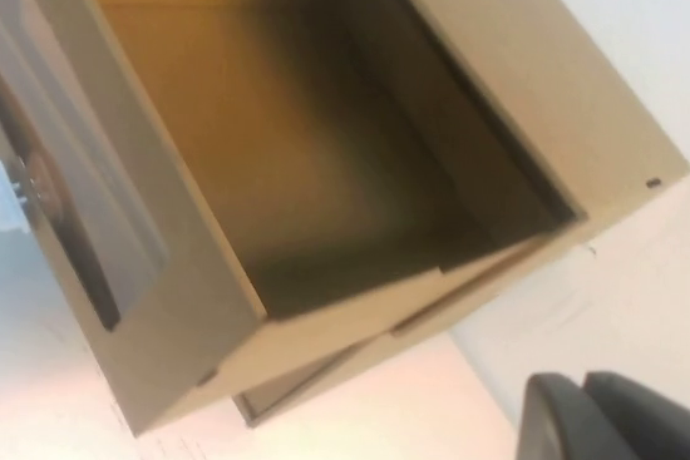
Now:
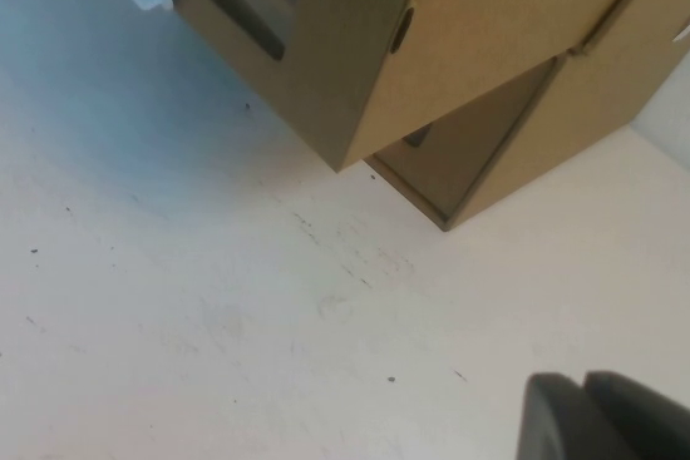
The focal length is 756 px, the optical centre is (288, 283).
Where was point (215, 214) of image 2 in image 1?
[30, 381]
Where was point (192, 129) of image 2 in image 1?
[36, 277]
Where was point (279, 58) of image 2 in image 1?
[110, 328]
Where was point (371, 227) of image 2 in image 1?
[182, 413]
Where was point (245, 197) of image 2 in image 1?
[67, 364]
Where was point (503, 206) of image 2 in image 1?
[312, 403]
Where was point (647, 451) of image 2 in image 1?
on the gripper
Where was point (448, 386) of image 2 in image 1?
out of view
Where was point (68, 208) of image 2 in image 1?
out of view
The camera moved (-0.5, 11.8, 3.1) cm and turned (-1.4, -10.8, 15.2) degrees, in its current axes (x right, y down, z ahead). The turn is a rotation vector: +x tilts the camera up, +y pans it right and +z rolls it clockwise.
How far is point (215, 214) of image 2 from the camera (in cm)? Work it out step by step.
Same point in image 1: (30, 381)
Lens distortion: small
Corrected for the turn = (30, 381) rotated by (1.4, 10.8, -15.2) degrees = (210, 402)
Disparity in y = 402 - 214 = 188 px
Pixels from centre = 402 - 283 = 119 px
Depth = (focal length × move down - pixels from centre × move ahead) / disparity = (756 × 11.8 - 119 × 3.1) / 188 = (8920.8 - 368.9) / 188 = 8551.9 / 188 = 45.5 cm
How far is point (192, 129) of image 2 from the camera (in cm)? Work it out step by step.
Same point in image 1: (36, 277)
Lens distortion: small
Corrected for the turn = (36, 277) rotated by (1.4, 10.8, -15.2) degrees = (190, 304)
Disparity in y = 304 - 129 = 175 px
Pixels from centre = 304 - 283 = 21 px
Depth = (focal length × move down - pixels from centre × move ahead) / disparity = (756 × 11.8 - 21 × 3.1) / 175 = (8920.8 - 65.1) / 175 = 8855.7 / 175 = 50.6 cm
